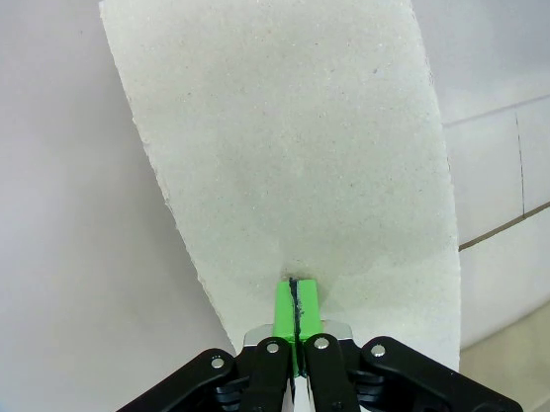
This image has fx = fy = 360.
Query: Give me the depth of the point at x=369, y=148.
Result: 12.5 centimeters from the camera.
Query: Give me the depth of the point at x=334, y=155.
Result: Close to 12.9 centimeters.
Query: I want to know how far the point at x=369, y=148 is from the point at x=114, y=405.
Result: The distance is about 34.5 centimeters.
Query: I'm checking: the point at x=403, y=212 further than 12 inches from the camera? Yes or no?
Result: no
